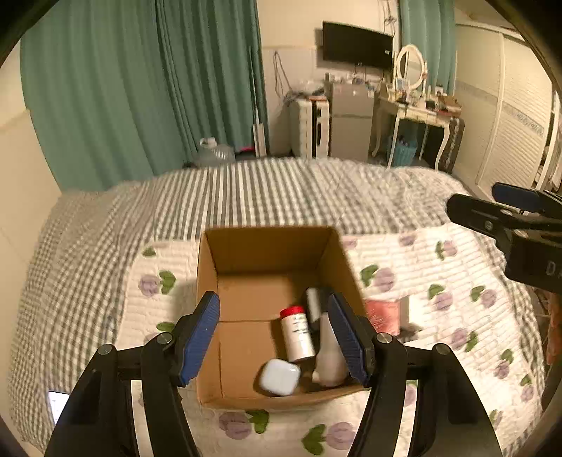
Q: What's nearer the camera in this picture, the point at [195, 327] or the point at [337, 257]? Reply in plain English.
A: Going with the point at [195, 327].
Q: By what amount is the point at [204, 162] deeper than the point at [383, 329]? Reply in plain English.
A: Looks like 120.8 cm.
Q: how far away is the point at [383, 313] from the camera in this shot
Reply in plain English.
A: Roughly 29.8 cm.
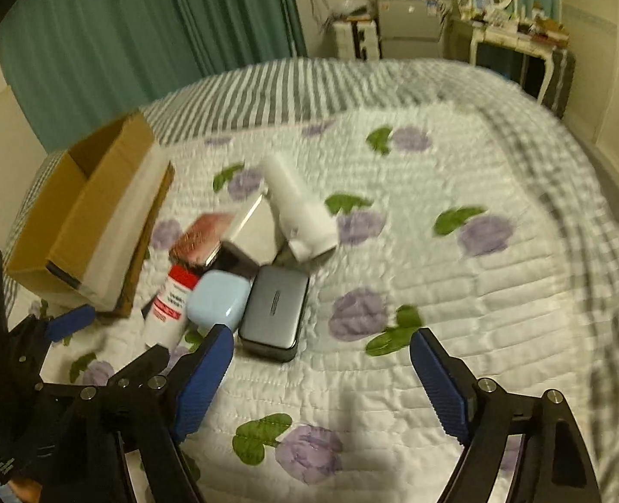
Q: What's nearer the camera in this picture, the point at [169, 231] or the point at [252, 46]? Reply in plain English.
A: Going with the point at [169, 231].
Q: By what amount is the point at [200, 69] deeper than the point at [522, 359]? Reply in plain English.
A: Looks like 159.2 cm.
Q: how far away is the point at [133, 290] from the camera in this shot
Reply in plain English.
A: Roughly 23.8 cm.
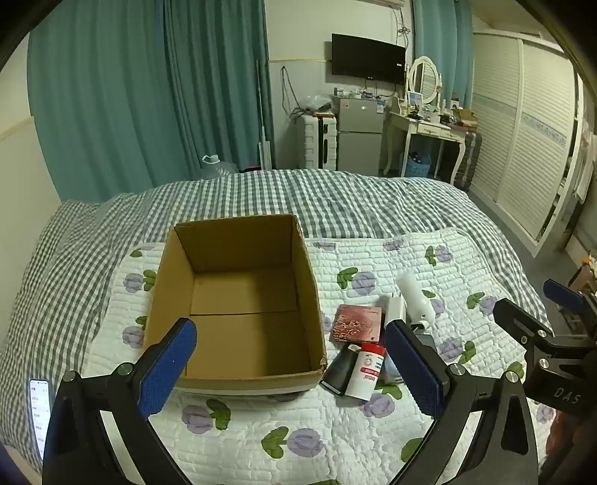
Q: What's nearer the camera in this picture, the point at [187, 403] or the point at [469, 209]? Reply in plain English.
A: Going with the point at [187, 403].
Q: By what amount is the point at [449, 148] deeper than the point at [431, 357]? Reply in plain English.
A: Looks like 171.0 cm.
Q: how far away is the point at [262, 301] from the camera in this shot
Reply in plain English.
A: Roughly 34.4 cm.
